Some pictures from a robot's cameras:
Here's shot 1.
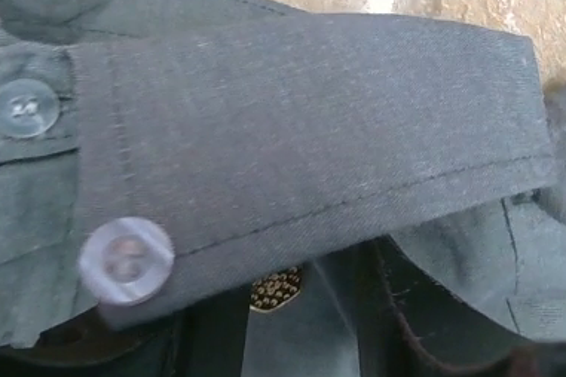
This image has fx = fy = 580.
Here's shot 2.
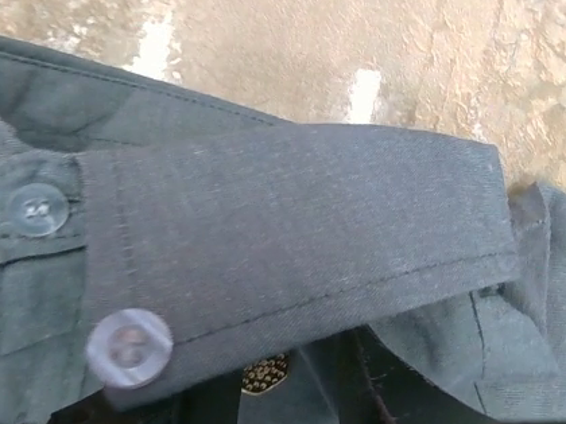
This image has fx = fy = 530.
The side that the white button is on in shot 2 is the left.
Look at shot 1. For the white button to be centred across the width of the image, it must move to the right.
